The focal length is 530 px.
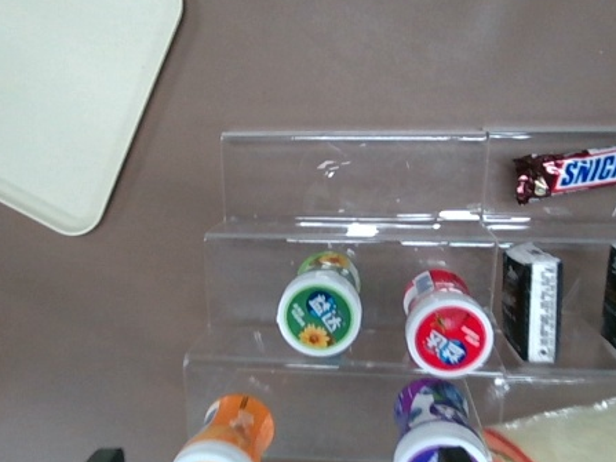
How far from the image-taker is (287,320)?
346 millimetres

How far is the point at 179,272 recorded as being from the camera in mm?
530

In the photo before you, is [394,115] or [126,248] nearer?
[394,115]

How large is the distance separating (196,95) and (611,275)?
38.0cm

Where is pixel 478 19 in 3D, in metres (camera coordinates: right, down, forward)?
(0.145, -0.179, 0.459)

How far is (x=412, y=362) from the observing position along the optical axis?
0.375 meters

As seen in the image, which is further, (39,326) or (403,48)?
(39,326)

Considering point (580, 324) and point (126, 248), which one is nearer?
point (580, 324)

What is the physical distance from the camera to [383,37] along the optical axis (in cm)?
47.2

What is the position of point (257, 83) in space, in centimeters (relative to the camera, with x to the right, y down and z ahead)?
(-4.6, -13.3, 49.2)

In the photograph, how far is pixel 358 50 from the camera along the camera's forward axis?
0.476 m

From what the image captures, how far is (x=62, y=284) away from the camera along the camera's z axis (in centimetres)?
54.8

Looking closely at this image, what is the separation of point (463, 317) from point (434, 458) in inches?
3.53

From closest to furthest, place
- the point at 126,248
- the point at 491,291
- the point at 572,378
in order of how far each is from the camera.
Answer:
1. the point at 572,378
2. the point at 491,291
3. the point at 126,248

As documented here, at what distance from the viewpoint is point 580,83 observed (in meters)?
0.456

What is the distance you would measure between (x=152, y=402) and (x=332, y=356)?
0.893ft

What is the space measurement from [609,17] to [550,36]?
48 mm

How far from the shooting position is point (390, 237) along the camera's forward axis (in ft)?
1.619

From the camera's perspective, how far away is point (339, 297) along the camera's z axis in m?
0.338

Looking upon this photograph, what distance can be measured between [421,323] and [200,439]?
155 mm

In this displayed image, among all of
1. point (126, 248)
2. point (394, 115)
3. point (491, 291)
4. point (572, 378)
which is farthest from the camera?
point (126, 248)

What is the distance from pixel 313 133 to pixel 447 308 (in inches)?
8.95

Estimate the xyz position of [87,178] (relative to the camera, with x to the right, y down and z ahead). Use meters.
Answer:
(-0.214, -0.050, 0.525)
